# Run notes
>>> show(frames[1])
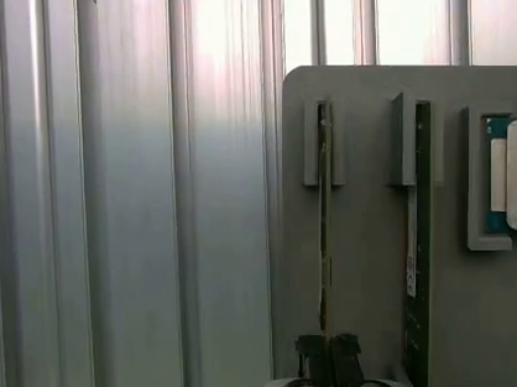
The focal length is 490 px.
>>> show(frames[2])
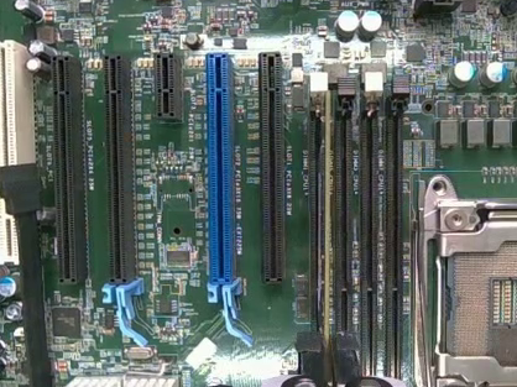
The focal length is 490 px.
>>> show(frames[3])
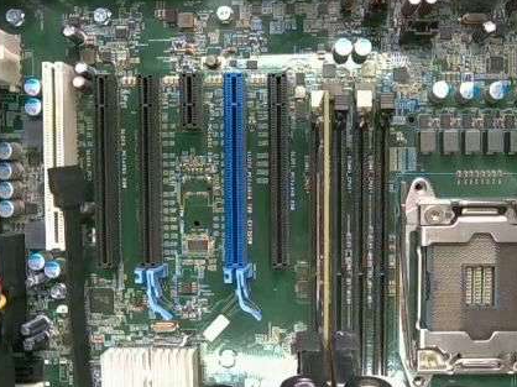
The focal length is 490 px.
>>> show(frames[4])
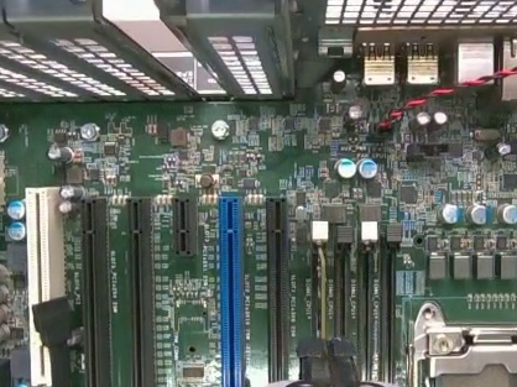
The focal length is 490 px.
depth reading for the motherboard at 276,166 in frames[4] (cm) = 22
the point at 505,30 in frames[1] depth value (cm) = 20
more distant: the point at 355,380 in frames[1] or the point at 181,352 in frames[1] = point at 181,352 in frames[1]
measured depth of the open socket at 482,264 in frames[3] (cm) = 22
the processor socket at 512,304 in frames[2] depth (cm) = 19
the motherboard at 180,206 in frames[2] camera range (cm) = 20
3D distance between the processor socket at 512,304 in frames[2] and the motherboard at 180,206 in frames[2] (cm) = 14
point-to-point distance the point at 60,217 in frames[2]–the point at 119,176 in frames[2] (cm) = 3
